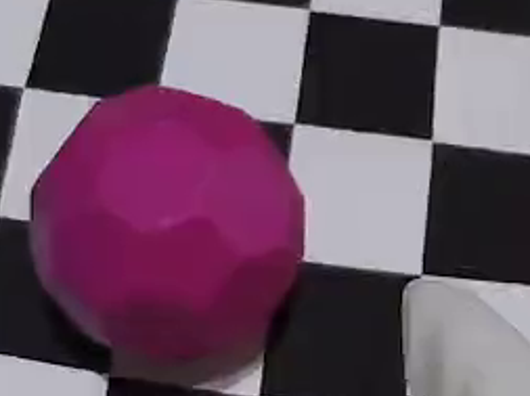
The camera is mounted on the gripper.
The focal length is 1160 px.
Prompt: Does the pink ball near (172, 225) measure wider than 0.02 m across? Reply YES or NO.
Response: YES

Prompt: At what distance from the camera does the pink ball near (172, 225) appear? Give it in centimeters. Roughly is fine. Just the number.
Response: 13

